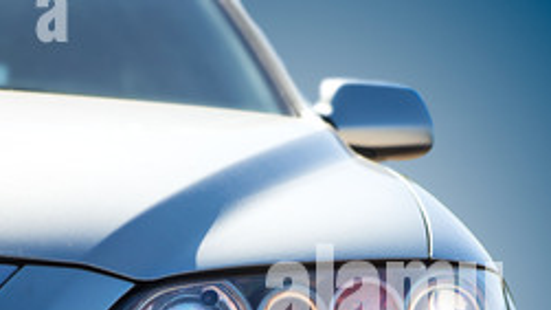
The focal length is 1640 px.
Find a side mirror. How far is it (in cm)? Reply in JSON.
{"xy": [376, 117], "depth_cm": 270.2}
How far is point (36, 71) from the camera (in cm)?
258.4
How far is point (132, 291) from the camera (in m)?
1.74
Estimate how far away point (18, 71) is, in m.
2.59
